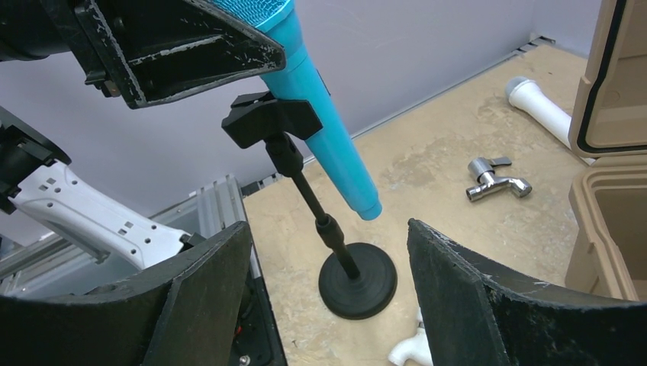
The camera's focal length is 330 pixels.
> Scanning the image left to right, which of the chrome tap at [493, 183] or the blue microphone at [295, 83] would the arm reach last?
the chrome tap
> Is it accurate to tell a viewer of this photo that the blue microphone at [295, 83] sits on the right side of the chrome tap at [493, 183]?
no
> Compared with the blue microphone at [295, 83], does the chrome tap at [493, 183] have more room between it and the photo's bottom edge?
no
